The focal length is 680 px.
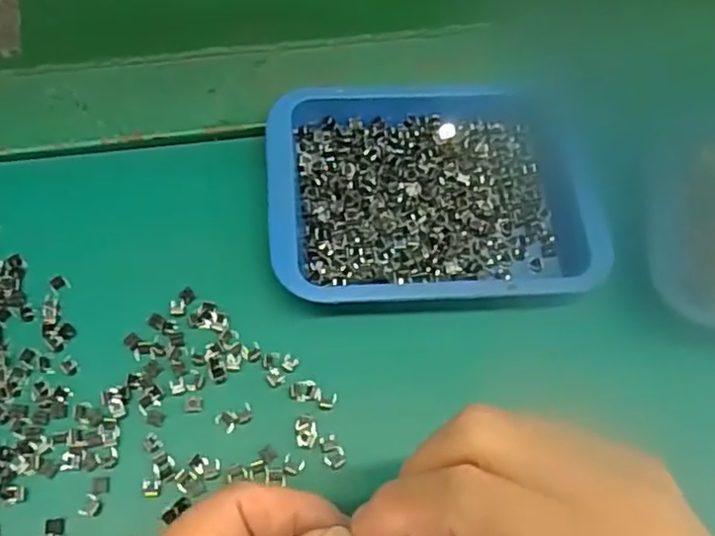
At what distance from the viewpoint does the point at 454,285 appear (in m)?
0.319

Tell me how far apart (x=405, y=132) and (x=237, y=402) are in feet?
0.534

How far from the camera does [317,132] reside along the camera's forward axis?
0.350 metres

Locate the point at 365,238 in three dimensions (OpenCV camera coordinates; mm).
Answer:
(4, -14, 330)

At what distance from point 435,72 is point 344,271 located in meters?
0.135

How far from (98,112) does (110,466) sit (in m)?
0.182

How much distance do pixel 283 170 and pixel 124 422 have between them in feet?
0.447

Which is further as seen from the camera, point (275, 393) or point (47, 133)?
point (47, 133)

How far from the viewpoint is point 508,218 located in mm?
344

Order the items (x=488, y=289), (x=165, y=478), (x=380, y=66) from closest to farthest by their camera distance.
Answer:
1. (x=165, y=478)
2. (x=488, y=289)
3. (x=380, y=66)

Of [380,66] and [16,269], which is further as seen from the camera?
[380,66]

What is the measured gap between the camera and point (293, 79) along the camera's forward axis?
1.201ft

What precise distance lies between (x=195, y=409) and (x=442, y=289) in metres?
0.124

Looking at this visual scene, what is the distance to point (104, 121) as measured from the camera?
0.346 meters

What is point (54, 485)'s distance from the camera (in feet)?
0.900

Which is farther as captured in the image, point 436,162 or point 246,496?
point 436,162

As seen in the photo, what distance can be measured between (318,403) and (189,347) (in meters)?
0.064

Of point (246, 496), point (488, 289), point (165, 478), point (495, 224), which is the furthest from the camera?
point (495, 224)

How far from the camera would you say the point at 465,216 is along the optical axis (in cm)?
33.9

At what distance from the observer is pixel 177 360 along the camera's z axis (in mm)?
301

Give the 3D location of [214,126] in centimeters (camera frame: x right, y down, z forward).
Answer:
(-7.5, -7.4, 35.0)

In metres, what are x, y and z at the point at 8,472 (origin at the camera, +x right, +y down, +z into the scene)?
(-0.145, 0.085, 0.272)

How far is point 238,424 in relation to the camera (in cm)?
29.4
